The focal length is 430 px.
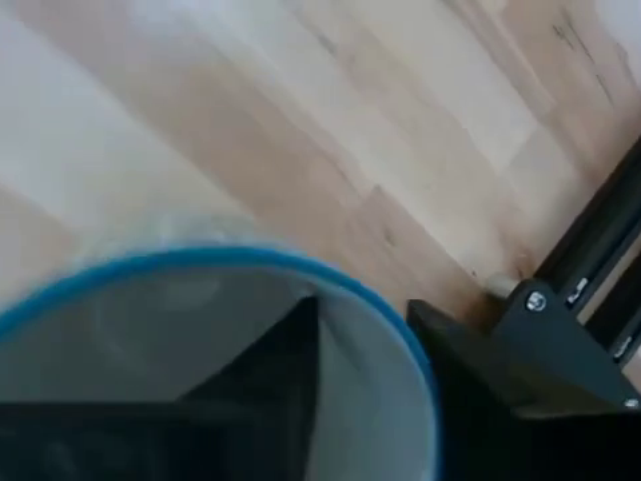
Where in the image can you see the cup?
(371, 388)

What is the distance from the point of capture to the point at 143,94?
0.370 feet

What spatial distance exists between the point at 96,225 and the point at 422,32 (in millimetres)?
114

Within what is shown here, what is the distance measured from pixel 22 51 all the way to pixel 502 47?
5.51 inches

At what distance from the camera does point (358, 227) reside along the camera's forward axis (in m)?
0.139

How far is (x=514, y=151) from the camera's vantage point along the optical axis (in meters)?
0.150

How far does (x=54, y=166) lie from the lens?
0.384ft

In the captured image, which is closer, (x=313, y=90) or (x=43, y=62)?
(x=43, y=62)

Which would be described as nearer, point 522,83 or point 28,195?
point 28,195

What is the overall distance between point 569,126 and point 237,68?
4.68 inches

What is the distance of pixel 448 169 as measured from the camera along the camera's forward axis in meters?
0.145

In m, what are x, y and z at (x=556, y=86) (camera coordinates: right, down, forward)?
(0.083, -0.054, 0.150)

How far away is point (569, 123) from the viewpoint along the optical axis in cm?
15.5

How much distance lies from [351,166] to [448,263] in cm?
4.9

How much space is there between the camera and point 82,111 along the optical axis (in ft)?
0.369

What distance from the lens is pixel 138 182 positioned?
124 millimetres

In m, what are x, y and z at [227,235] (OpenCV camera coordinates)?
(-0.028, -0.001, 0.131)
